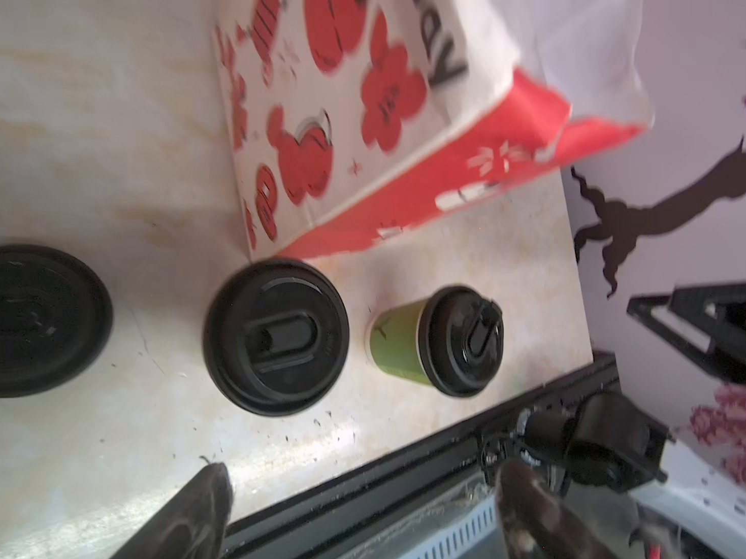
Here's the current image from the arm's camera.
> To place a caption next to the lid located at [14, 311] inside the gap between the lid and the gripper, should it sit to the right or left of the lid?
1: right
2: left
1
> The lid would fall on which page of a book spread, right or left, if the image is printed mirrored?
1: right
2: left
1
